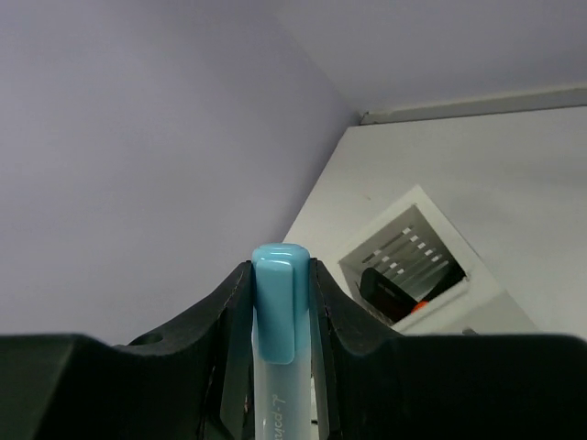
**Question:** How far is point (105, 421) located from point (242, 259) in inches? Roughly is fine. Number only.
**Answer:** 22

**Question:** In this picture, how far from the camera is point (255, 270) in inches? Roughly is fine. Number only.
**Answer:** 5

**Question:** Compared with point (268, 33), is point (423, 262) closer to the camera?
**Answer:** yep

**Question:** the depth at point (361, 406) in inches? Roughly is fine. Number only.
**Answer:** 2

